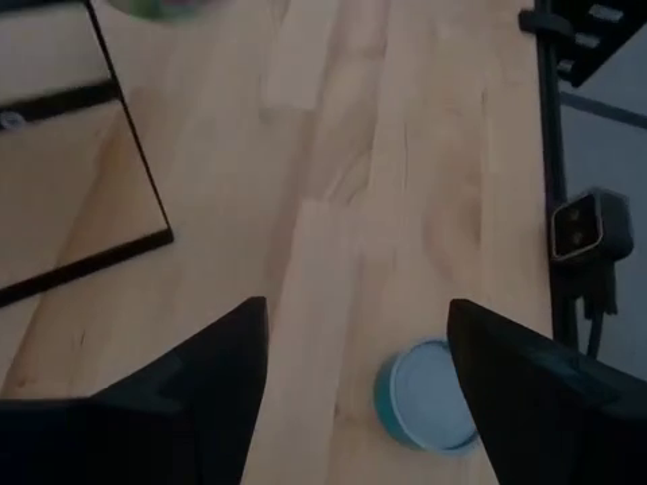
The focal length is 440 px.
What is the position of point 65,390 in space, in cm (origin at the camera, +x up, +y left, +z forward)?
(-7.9, 13.9, 23.3)

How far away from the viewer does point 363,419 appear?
257 mm

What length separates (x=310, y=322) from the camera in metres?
0.273

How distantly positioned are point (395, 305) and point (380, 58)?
0.714 ft

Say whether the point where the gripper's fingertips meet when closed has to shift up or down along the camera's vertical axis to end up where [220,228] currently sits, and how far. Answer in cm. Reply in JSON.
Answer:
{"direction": "up", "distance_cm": 2.9}

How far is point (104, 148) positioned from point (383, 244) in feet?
0.649

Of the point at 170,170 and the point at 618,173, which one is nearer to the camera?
the point at 170,170

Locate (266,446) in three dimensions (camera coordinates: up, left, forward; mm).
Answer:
(-114, 32, 242)

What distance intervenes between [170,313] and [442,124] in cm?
25.8

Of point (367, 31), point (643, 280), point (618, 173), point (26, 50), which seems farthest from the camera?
point (618, 173)

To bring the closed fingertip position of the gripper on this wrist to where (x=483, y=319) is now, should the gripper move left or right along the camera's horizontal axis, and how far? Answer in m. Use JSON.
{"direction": "right", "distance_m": 0.023}

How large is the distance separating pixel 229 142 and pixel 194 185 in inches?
1.66

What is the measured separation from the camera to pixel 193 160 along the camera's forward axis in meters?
0.299

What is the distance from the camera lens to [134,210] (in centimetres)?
27.8

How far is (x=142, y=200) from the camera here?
0.282 m

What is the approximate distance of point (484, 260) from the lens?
317 mm

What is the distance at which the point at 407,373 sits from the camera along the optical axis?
0.247 m

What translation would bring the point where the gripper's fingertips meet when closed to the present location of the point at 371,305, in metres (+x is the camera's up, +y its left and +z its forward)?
(-0.021, -0.020, 0.176)

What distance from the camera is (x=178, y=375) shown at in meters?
0.065

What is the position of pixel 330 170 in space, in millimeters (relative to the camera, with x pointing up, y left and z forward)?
(52, -5, 318)

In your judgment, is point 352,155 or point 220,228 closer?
point 220,228

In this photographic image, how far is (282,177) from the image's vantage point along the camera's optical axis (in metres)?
0.308

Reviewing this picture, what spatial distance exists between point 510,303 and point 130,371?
0.251 metres

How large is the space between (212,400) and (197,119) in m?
0.280

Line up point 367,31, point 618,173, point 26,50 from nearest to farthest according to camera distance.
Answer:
point 26,50 → point 367,31 → point 618,173

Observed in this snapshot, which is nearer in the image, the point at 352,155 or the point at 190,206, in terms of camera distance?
the point at 190,206

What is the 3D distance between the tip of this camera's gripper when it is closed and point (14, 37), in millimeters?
128
